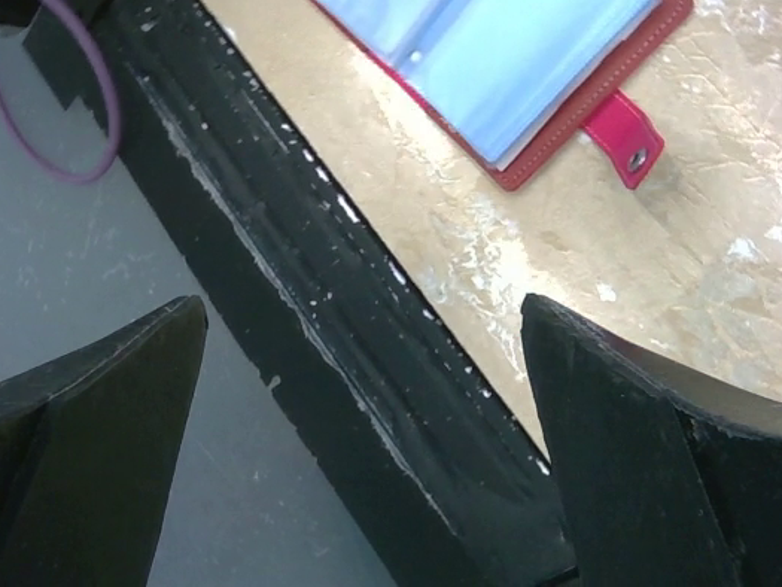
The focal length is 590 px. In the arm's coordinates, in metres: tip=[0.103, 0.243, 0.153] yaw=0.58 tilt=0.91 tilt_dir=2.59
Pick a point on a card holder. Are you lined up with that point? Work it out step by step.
Card holder: at (437, 29)
Where the gripper would land if lowered straight down: (507, 257)
Gap right in the image ≈ -0.030 m
Gap up in the image ≈ 0.104 m
Image right, in the arm's axes = (cos(yaw), sin(yaw)) = (cos(0.58), sin(0.58)) = (0.836, 0.548)
Image up, in the arm's axes = (-sin(yaw), cos(yaw)) = (-0.548, 0.836)
Move = gap right × image right + gap up × image up = -0.030 × (0.836, 0.548) + 0.104 × (-0.548, 0.836) = (-0.082, 0.071) m
Target = tip + move = (0.103, 0.243) + (-0.082, 0.071) = (0.021, 0.314) m
Distance to move = √((-0.082)² + 0.071²) = 0.108 m
Lined up (within 0.02 m)? 0.108 ≥ 0.02, so no
